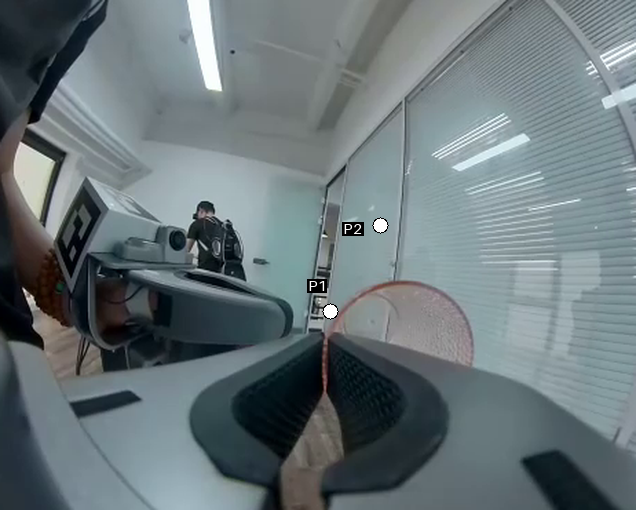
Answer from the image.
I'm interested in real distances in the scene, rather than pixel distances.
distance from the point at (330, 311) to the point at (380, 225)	1.07 meters
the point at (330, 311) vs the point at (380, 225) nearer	the point at (380, 225)
